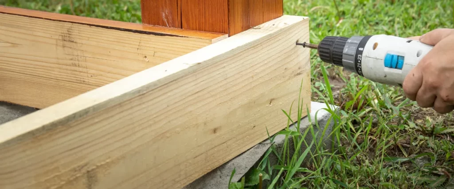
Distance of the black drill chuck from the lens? ~983 millimeters.
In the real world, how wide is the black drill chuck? ~40 millimeters.
